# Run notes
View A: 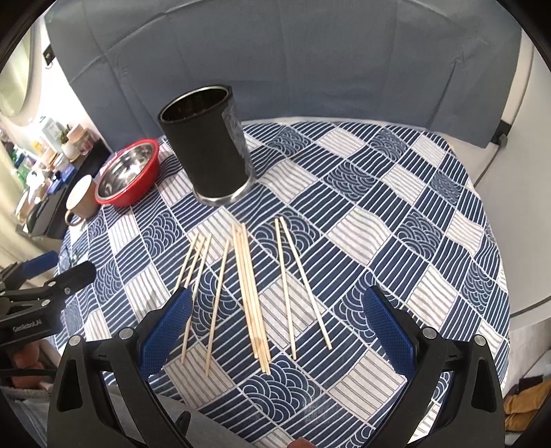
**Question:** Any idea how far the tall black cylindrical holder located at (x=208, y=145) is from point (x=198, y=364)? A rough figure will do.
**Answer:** 281 mm

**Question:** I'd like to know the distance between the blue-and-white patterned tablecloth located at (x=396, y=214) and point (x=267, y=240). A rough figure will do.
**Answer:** 206 mm

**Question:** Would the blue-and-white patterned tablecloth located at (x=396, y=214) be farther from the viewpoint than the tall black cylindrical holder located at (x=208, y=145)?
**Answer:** Yes

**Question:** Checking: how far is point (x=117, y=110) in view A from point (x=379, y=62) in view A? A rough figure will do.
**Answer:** 638 mm

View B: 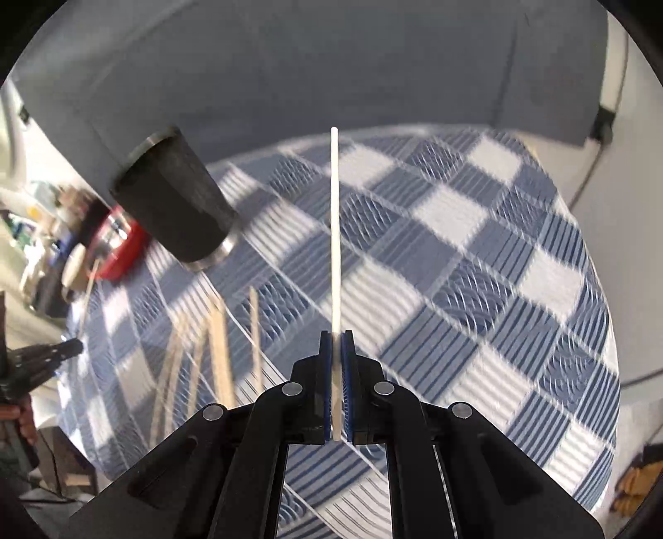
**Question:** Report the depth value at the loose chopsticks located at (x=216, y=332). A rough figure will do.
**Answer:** 264 mm

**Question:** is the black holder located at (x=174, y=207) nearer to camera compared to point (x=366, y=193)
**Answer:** Yes

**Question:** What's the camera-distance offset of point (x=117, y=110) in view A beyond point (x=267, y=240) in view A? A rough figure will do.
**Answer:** 87 mm

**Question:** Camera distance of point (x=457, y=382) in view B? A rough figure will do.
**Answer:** 191 mm

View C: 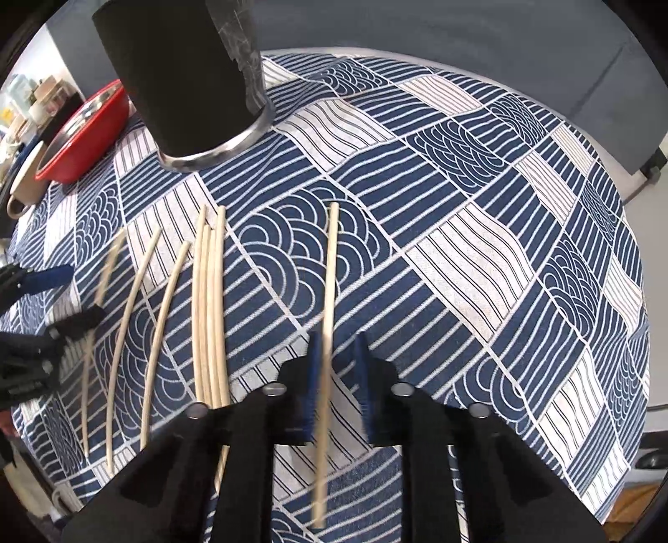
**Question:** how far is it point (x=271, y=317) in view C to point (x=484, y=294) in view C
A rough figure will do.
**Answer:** 126 mm

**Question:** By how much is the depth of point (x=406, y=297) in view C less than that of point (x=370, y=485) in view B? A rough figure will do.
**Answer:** 26 mm

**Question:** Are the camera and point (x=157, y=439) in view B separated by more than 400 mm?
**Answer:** No

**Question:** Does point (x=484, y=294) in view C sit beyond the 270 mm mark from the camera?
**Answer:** No

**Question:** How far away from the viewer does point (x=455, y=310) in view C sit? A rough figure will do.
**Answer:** 135 mm

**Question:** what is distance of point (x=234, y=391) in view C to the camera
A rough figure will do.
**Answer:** 121 mm

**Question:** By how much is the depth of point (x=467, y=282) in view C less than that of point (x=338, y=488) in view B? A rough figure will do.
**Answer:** 27 mm

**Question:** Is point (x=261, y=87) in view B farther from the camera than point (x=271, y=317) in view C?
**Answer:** Yes

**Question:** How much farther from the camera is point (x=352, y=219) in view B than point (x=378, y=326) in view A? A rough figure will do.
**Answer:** 210 mm

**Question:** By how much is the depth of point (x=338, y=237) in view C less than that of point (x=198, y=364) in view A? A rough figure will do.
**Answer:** 69 mm

